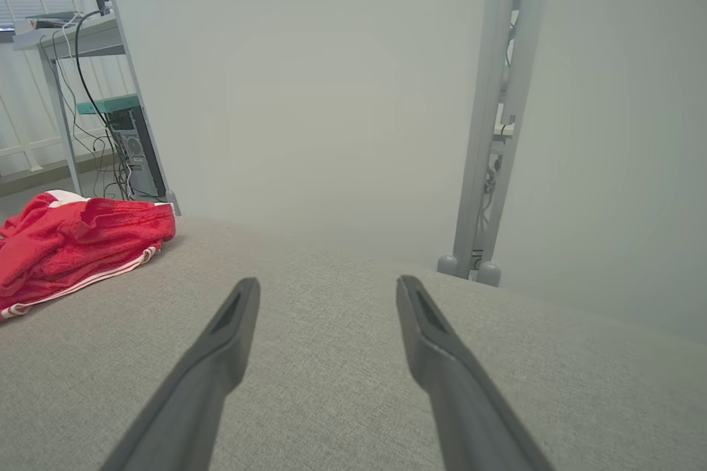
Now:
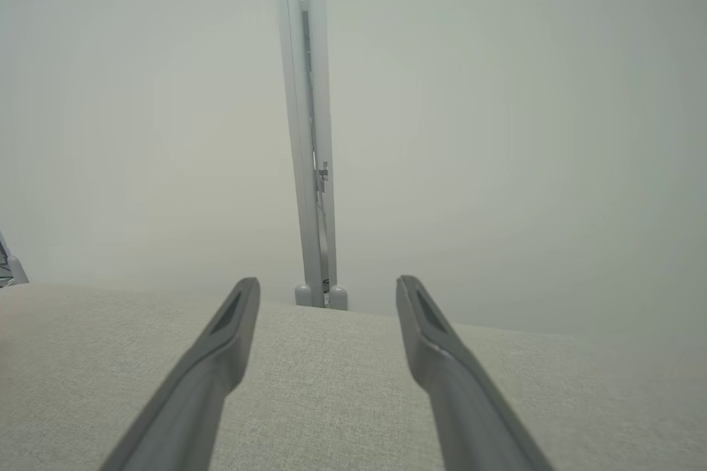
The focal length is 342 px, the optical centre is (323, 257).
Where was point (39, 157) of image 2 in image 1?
[203, 98]
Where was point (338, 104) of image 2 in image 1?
[549, 42]
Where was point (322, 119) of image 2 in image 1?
[522, 61]
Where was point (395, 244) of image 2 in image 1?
[584, 225]
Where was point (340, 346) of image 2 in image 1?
[548, 341]
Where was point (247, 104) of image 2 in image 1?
[429, 41]
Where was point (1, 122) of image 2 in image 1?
[173, 62]
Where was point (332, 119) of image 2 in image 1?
[536, 61]
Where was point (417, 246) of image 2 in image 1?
[614, 231]
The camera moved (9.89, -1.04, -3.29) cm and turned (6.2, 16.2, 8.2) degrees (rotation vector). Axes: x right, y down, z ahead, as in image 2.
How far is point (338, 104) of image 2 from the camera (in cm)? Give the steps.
Same point in image 1: (549, 42)
Lens distortion: too large to triangulate
Estimated depth ≈ 57.2 cm
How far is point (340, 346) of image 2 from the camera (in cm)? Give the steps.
Same point in image 1: (548, 341)
Lens distortion: small
Corrected for the turn = (548, 341) rotated by (-6.2, -16.2, -8.2) degrees = (443, 344)
Disparity in x = 443 - 340 = 103 px
Pixels from centre = 443 - 323 = 120 px
Depth = (focal length × move right - pixels from centre × move ahead) / disparity = (342 × 9.89 - 120 × (-3.29)) / 103 = (3382.38 - (-394.8)) / 103 = 3777.18 / 103 = 36.7 cm
